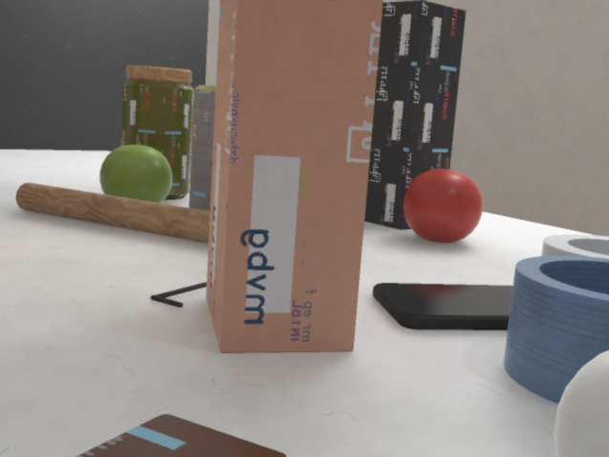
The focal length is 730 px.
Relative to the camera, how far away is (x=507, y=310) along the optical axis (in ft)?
1.335

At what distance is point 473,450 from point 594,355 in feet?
0.236

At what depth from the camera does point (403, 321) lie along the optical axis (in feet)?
1.277

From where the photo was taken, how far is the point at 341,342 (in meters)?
0.345

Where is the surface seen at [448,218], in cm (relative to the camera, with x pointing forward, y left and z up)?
(61.4, -12.3, 0.9)

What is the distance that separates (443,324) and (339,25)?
169 mm

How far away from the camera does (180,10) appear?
52.70 inches

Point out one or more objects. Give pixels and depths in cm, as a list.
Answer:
- hex key (164, 295): 41.7 cm
- jar (161, 118): 75.9 cm

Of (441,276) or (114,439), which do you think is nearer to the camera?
(114,439)

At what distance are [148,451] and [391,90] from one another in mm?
519

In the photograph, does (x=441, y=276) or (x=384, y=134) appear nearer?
(x=441, y=276)

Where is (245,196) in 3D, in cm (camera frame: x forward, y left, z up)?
(32.3, 2.6, 1.4)

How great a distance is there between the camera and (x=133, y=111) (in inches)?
29.98

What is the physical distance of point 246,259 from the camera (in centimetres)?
32.9

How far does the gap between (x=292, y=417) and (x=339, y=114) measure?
0.134 meters

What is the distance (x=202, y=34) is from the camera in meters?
1.373

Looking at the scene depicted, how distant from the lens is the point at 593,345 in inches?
11.31
